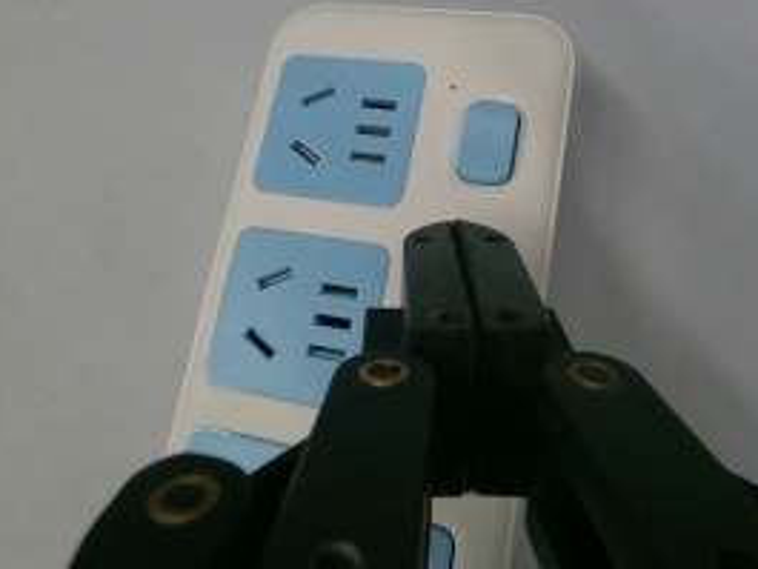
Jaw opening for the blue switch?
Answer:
approximately 0.5 in
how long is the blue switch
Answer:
approximately 0.7 in
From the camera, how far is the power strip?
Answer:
approximately 5.0 in
